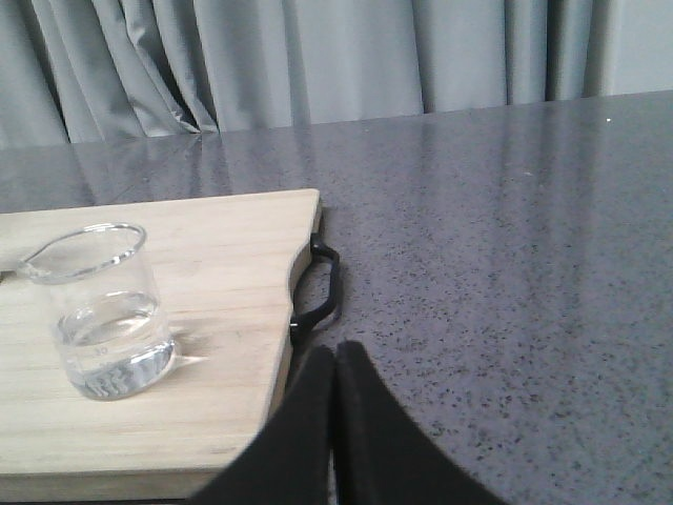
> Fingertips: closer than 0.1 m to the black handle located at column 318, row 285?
no
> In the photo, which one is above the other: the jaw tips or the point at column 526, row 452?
the jaw tips
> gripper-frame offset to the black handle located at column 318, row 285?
0.012 m to the left / 0.066 m down / 0.188 m forward
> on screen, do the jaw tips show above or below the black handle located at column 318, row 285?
below
